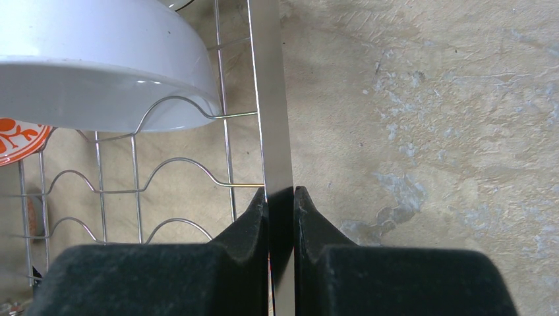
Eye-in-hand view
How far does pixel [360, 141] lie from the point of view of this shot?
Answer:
17.4 centimetres
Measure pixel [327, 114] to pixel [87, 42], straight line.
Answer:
12.9 centimetres
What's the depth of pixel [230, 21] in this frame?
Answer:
21.2 centimetres
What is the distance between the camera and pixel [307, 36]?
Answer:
18.6 centimetres
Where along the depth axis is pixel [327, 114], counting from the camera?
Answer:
18.2 centimetres
